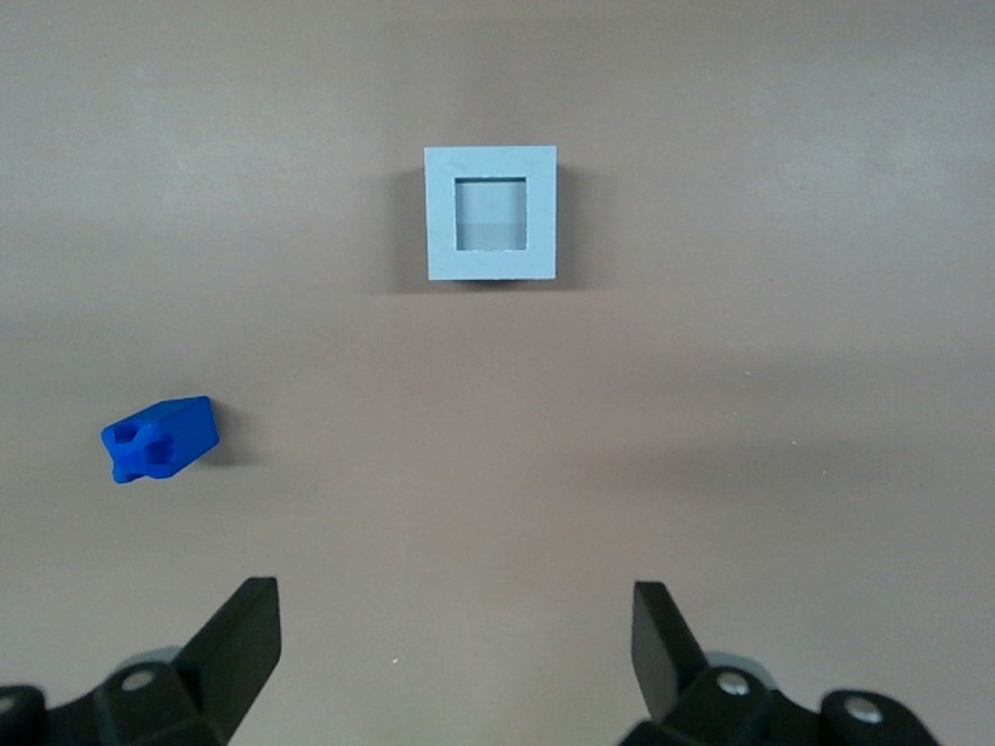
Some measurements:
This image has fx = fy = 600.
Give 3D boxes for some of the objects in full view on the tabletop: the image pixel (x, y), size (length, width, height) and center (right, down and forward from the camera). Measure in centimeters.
blue plastic block: [159, 440], [5.0, 4.9, 8.8], [-27.2, 5.0, 49.3] cm

